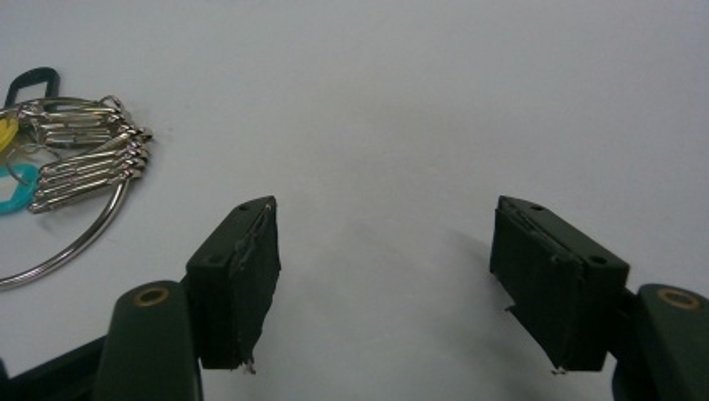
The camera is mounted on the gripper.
* **farthest of the spot at pixel column 587, row 248 and the spot at pixel column 47, row 219:** spot at pixel column 47, row 219
* **farthest of the spot at pixel column 137, row 139 and the spot at pixel column 522, row 192:** spot at pixel column 137, row 139
* **farthest of the spot at pixel column 383, row 94 and the spot at pixel column 388, row 194:** spot at pixel column 383, row 94
* **distance camera to the spot at pixel column 179, row 353 (inches):** 2.0
* **direct distance the spot at pixel column 137, row 139–the spot at pixel column 522, row 192 (inches):** 5.9
